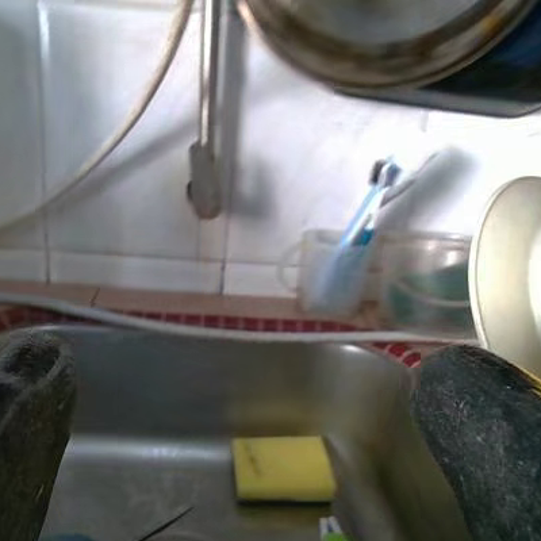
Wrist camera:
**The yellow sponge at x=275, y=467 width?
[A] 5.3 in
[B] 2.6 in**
B

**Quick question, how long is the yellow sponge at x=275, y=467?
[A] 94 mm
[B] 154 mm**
A

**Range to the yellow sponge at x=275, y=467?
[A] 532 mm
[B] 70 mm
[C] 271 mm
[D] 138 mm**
A

